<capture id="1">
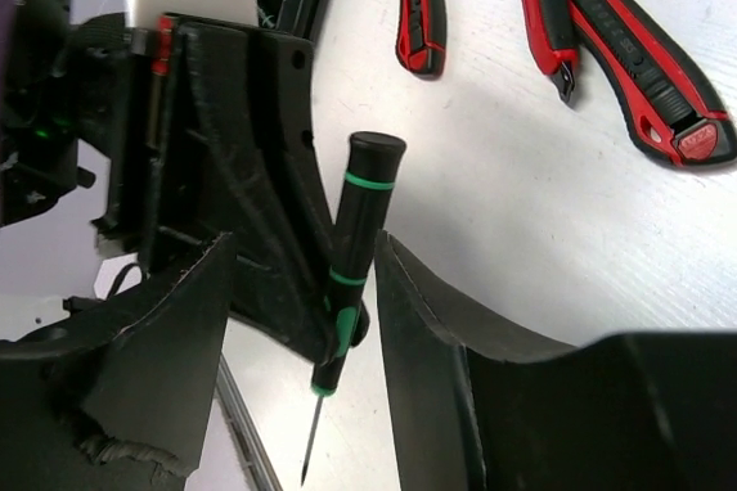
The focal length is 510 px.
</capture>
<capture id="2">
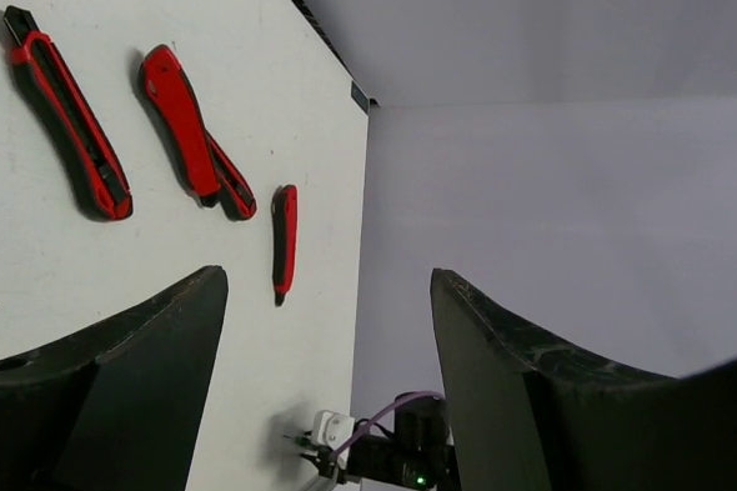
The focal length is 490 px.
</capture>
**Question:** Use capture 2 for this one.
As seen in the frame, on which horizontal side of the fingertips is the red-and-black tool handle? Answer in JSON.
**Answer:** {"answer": "left"}

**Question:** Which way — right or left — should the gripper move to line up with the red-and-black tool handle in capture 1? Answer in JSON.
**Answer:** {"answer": "right"}

